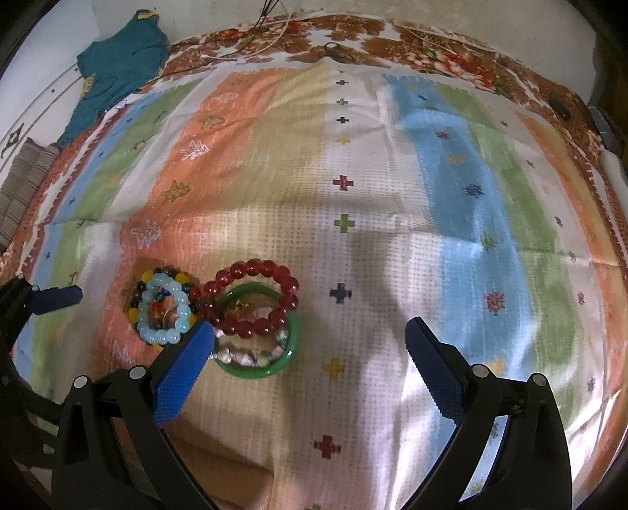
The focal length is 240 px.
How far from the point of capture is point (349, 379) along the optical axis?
5.82 inches

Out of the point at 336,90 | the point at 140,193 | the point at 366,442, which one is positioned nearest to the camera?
the point at 366,442

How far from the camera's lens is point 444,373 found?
0.231 ft

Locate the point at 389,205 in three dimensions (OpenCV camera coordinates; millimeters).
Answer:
(69, -46, 207)

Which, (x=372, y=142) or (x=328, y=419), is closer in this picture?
(x=328, y=419)

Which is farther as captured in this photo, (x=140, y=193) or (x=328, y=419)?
(x=140, y=193)

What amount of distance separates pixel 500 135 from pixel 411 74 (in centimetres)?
22.6

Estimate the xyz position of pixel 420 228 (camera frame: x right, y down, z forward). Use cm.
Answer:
(9.0, -2.4, 18.9)

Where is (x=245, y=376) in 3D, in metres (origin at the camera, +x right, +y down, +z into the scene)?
(-0.049, 0.086, 0.154)

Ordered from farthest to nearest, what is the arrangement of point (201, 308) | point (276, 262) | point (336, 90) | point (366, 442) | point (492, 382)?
point (336, 90), point (276, 262), point (201, 308), point (366, 442), point (492, 382)

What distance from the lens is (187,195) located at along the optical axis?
0.233m

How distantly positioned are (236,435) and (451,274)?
21.3 centimetres

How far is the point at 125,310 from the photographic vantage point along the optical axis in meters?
0.176

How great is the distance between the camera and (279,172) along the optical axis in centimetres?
23.6

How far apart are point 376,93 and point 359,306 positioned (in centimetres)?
33.4

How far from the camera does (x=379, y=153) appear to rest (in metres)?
0.240

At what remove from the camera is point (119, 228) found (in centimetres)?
20.0

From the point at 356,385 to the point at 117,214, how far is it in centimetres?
31.6

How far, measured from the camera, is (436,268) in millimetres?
178

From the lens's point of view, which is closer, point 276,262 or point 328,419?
point 328,419

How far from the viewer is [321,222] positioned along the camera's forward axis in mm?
195

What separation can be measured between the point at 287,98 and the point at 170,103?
0.256 metres

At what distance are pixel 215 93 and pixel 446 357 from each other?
475 millimetres
